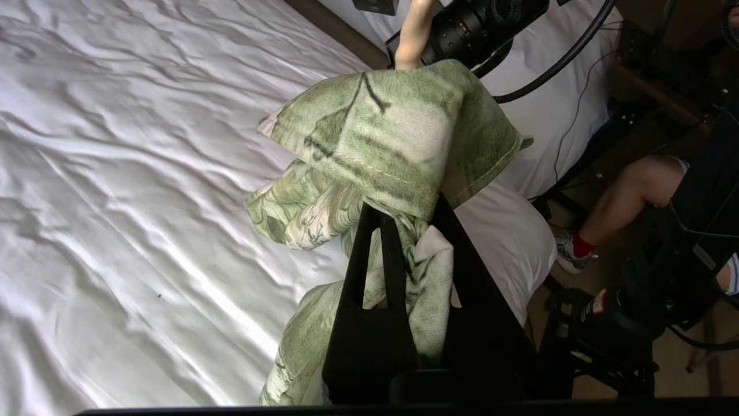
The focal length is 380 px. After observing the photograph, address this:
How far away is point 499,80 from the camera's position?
3.626 ft

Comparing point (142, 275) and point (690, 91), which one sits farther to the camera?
point (690, 91)

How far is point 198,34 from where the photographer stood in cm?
62.2

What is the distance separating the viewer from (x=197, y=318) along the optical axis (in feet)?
1.221

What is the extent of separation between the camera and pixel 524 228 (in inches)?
25.19

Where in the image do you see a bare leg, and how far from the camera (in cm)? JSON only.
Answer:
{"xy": [629, 191], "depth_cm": 117.9}

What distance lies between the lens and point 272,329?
0.391m

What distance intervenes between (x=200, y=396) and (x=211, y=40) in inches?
21.79

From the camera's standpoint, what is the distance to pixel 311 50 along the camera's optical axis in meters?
0.716

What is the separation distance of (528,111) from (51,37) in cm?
109.2

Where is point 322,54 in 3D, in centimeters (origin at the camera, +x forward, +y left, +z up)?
(72.3, 9.0, 30.7)

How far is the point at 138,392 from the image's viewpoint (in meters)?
0.318

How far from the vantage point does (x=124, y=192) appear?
42.0 cm

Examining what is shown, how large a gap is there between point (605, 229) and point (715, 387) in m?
0.745

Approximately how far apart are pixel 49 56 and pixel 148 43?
0.126m

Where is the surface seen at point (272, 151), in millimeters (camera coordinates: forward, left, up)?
(543, 141, 89)

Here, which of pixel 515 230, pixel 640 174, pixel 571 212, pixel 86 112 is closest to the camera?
pixel 86 112

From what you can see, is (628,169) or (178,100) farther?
(628,169)
